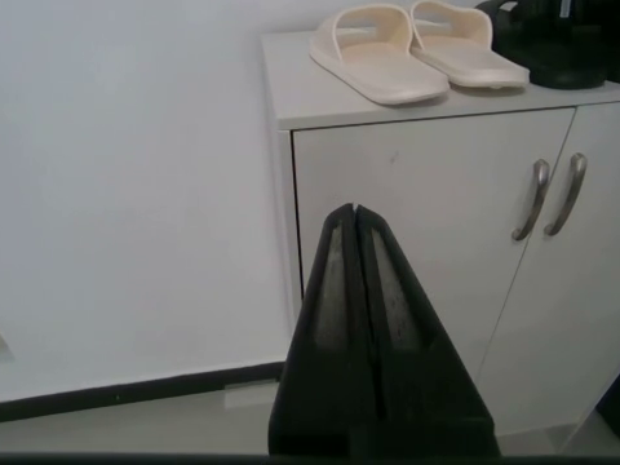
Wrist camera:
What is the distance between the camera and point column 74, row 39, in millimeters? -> approximately 553mm
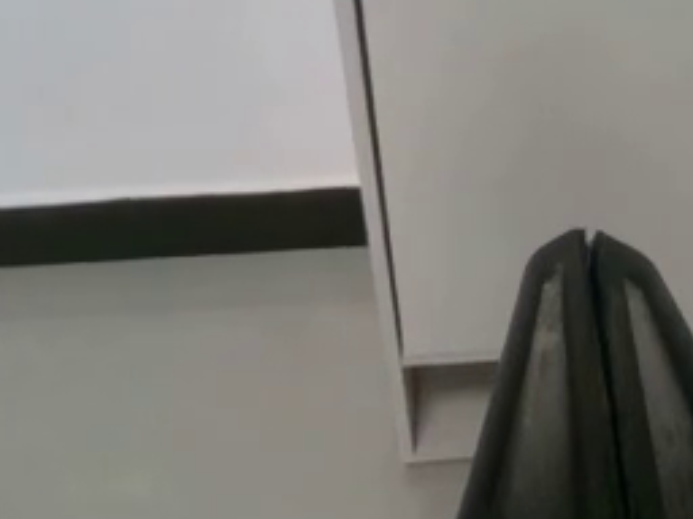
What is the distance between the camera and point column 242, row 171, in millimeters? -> approximately 865mm
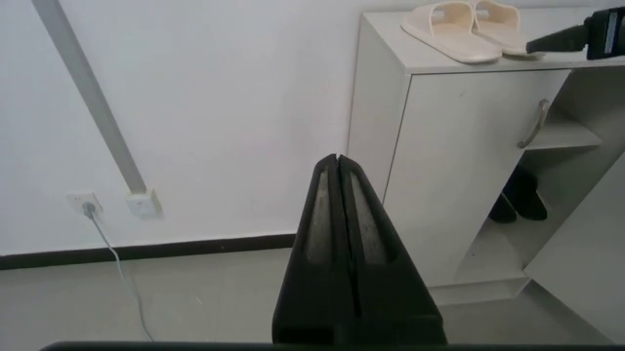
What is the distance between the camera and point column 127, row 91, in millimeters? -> approximately 717mm
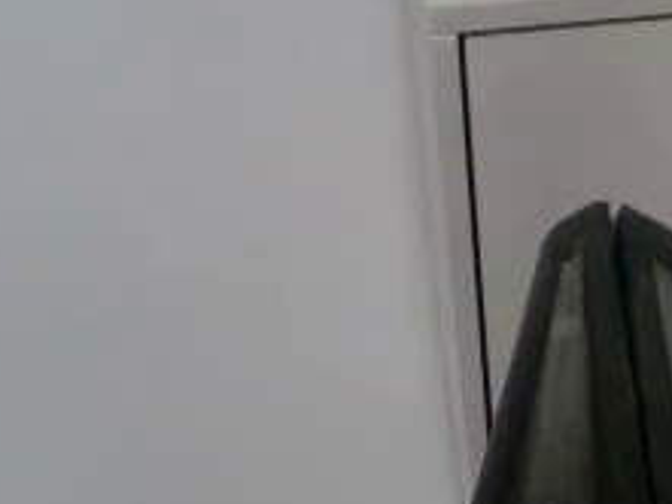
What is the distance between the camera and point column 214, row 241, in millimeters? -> approximately 754mm
